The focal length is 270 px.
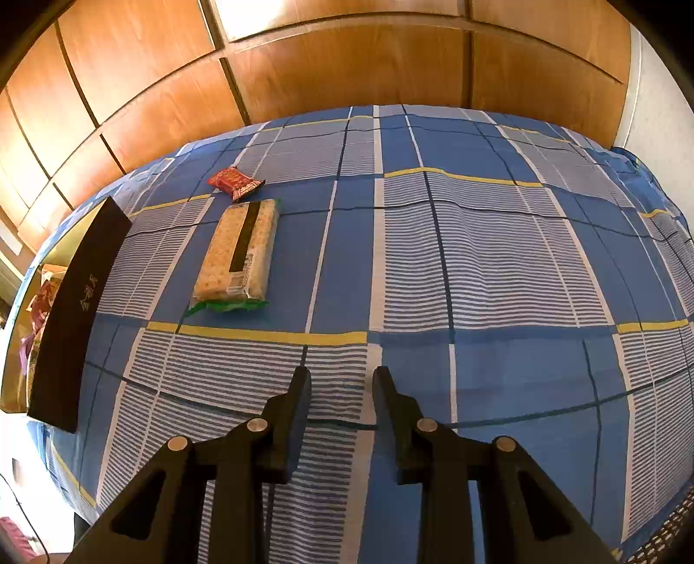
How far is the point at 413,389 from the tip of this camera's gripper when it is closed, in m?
0.04

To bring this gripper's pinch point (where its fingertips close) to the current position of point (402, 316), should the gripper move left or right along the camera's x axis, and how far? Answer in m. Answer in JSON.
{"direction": "right", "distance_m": 0.032}

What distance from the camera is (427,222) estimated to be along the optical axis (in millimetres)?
179

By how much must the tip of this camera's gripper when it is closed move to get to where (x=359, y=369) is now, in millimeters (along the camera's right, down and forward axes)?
(8, -3, 1)

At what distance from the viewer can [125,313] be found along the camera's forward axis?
0.581 ft

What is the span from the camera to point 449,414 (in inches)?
4.32

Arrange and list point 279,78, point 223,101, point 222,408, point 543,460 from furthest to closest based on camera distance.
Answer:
1. point 223,101
2. point 279,78
3. point 222,408
4. point 543,460

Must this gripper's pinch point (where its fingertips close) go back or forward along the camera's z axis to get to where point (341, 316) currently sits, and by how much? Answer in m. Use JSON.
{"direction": "forward", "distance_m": 0.021}

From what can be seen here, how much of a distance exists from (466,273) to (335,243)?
0.296 feet

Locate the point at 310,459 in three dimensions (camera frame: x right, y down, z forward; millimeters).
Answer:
(-14, 72, 107)

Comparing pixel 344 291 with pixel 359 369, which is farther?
pixel 344 291

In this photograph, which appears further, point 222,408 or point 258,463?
point 222,408

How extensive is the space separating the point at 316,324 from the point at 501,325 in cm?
10.5

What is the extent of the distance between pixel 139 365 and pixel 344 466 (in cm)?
15.5

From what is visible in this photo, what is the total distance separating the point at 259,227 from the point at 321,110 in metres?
0.30

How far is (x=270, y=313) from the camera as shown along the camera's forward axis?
0.16 m

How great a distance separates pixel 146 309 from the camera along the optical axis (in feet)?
0.58

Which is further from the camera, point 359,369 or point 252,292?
point 252,292

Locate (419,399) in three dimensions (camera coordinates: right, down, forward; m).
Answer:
(0.037, 0.046, 0.116)

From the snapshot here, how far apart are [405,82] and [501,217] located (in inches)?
12.57

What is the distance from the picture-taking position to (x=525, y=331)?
0.12 metres

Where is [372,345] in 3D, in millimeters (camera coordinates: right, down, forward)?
(16, 22, 137)

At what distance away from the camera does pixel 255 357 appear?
143 millimetres

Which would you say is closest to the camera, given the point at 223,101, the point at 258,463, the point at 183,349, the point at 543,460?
the point at 258,463

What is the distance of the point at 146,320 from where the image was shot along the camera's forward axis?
169 mm

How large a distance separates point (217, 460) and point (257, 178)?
0.26 meters

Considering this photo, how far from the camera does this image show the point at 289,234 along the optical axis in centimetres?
19.4
